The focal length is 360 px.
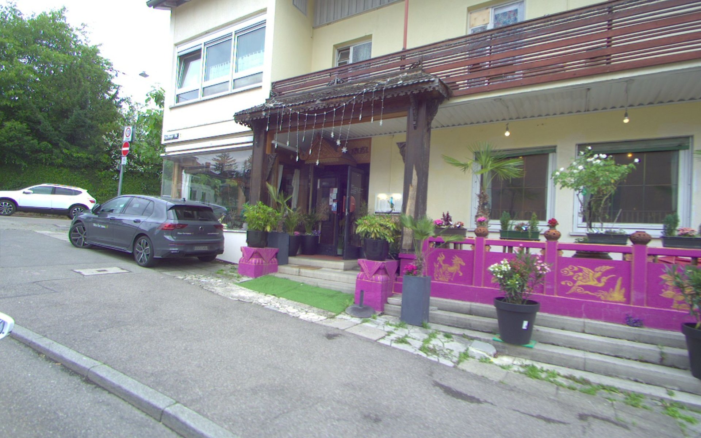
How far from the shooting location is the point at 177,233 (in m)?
7.46

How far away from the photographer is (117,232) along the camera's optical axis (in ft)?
26.0

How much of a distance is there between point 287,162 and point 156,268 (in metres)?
3.95

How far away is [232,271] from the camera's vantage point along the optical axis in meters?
8.13

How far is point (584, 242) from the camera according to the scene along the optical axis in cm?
606

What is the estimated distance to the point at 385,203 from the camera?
8.63m

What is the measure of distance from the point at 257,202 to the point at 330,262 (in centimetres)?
203

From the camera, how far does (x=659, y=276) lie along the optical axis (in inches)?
184

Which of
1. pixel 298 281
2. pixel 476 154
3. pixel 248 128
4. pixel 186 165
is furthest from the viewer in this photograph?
pixel 186 165

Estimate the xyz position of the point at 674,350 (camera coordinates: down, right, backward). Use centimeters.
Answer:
(139, 382, -427)

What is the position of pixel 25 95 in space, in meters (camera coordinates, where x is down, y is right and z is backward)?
(-6.99, -17.76, -19.59)

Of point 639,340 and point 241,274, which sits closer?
point 639,340

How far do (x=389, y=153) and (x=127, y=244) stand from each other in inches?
241

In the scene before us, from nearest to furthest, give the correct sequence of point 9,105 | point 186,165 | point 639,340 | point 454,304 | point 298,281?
point 639,340
point 454,304
point 298,281
point 186,165
point 9,105

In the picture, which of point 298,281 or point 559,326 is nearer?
point 559,326

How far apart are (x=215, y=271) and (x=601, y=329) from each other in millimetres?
7148

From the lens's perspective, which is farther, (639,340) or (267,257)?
(267,257)

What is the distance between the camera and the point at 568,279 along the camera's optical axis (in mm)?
5182

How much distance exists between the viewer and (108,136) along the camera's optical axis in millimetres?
19908

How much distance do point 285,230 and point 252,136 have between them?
2399 millimetres

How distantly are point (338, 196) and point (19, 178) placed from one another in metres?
19.1

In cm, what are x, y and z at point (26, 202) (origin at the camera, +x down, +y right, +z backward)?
(-117, -1486, -1644)

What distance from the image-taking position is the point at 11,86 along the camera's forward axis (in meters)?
17.8
